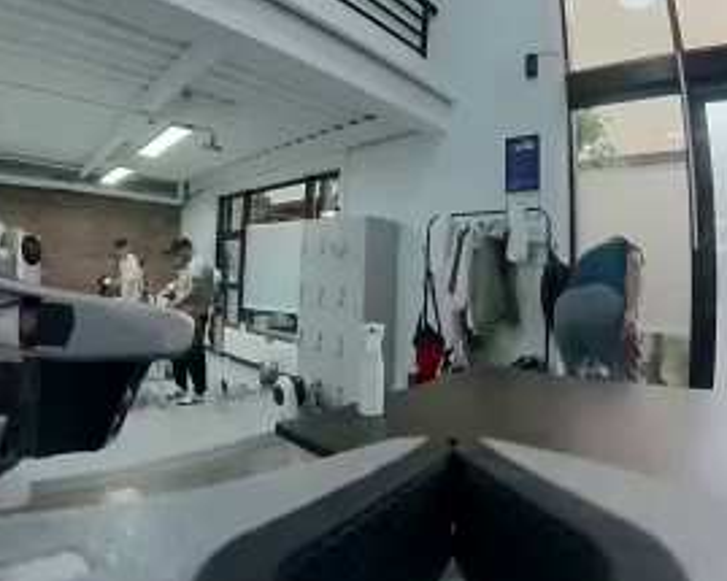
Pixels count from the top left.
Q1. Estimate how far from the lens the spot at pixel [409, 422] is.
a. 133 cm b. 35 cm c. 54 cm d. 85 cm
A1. d

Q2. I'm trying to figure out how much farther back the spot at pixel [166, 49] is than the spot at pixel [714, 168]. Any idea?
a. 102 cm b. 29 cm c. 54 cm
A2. c

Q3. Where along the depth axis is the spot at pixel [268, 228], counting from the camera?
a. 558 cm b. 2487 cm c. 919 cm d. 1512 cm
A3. a

